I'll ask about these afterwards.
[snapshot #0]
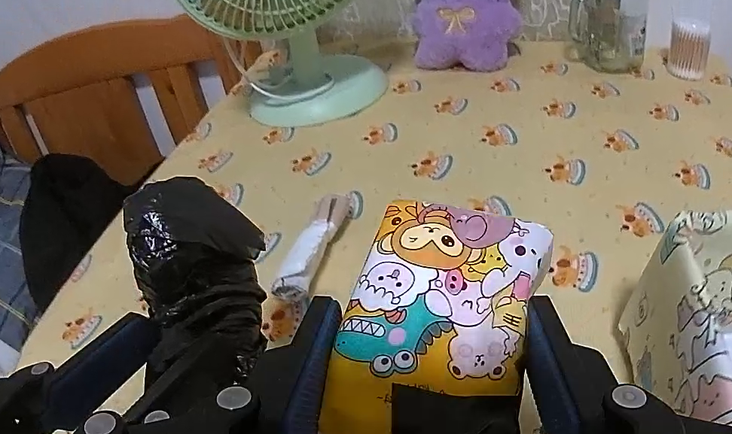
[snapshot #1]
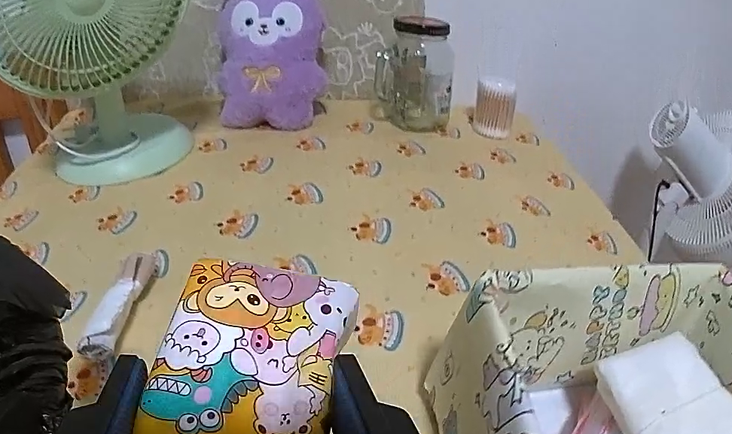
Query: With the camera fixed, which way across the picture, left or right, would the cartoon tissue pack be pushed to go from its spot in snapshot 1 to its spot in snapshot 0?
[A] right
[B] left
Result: A
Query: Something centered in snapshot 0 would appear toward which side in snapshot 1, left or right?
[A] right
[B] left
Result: B
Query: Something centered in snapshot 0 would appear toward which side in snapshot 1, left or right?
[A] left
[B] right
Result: A
